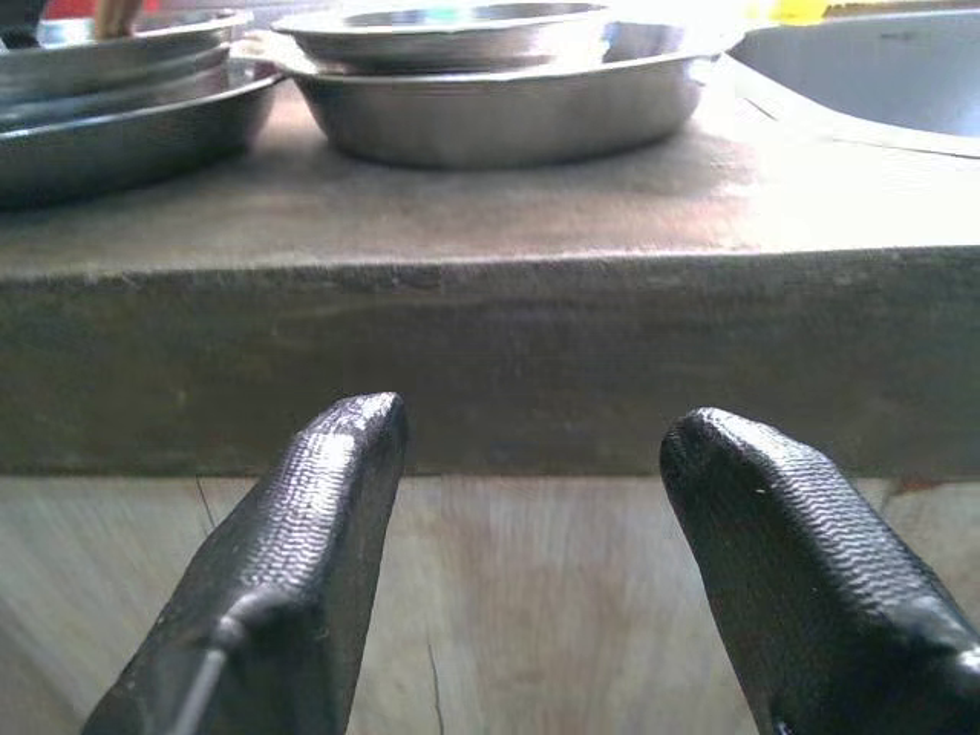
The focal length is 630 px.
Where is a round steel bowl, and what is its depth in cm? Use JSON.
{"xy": [437, 39], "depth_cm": 19.2}
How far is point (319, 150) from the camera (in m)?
0.262
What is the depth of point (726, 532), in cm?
8.1
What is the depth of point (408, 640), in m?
0.290
